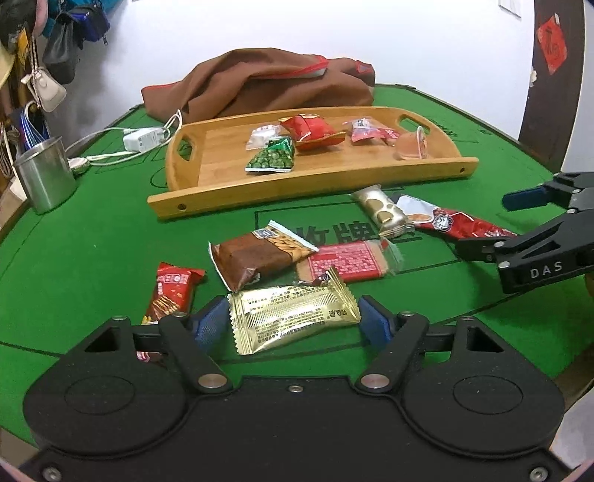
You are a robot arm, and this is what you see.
Q: Estimate depth: the desk at (x=92, y=260). No need to be exact.
A: 0.21 metres
Q: Find the depth of the tray at (x=371, y=178). No need to be exact.
A: 0.27 metres
Q: What distance separates pixel (x=238, y=330) from the camera? No need to be exact.
A: 0.14 metres
Q: Checking: how far is pixel (x=68, y=174) from my camera right now? No need to be exact.
A: 0.31 metres
Q: Could you estimate how far pixel (x=449, y=153) is from the camera? No need to be exact.
A: 0.31 metres
